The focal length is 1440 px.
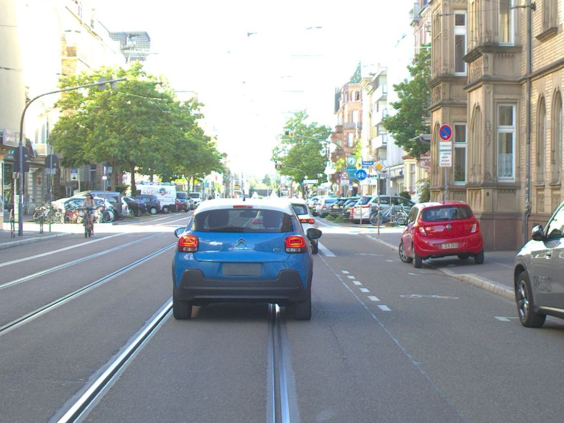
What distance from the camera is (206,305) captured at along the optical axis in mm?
17264

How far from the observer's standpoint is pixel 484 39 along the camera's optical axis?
4128 centimetres

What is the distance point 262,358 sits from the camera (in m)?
13.5

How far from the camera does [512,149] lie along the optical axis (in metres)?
38.8

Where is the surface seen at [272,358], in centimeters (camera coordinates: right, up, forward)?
(-9, -137, 1353)

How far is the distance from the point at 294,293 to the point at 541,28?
22.7 metres

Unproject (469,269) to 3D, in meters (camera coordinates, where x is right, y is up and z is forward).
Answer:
(4.11, -1.25, 31.45)

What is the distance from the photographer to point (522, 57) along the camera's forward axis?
38573 millimetres

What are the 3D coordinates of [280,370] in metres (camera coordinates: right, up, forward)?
(-0.01, -1.40, 12.71)

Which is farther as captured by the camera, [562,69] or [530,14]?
[530,14]

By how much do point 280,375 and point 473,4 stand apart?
37.1 metres

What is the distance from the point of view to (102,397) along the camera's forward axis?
10.9 meters

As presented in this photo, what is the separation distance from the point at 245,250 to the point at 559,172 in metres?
20.7

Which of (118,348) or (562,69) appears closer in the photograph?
(118,348)

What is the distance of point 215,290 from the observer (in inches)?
656

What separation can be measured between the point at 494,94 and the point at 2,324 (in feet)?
79.8

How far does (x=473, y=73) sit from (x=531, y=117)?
31.9 ft

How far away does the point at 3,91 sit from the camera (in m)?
53.4

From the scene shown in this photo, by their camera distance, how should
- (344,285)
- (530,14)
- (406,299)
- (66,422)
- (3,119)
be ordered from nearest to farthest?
(66,422) → (406,299) → (344,285) → (530,14) → (3,119)

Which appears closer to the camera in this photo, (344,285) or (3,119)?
(344,285)

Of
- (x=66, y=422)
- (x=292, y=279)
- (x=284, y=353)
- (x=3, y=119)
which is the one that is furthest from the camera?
(x=3, y=119)

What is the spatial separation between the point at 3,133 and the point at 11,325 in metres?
37.5

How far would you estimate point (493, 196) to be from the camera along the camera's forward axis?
130 feet
